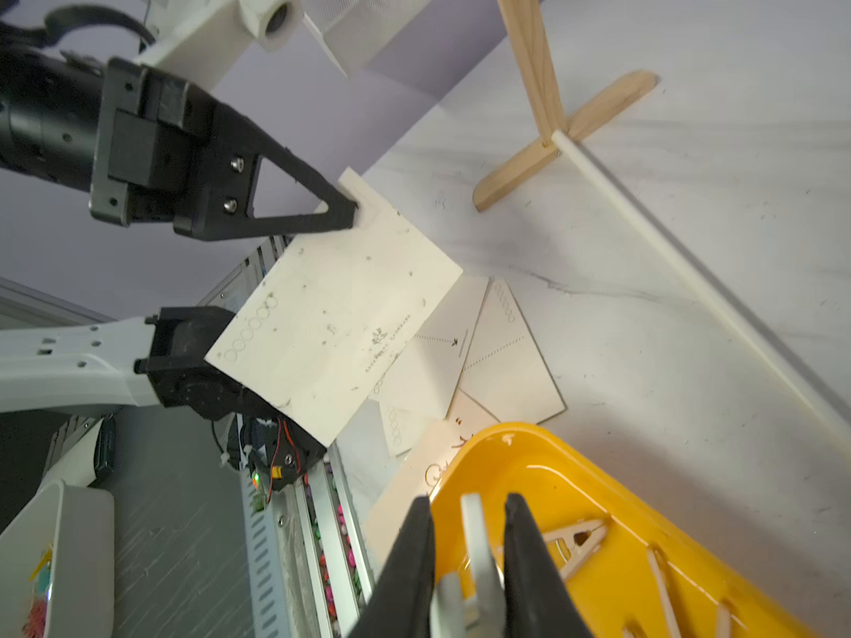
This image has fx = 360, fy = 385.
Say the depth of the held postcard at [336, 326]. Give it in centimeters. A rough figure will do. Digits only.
23

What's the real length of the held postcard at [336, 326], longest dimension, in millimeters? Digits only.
143

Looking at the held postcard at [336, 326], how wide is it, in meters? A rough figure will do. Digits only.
0.09

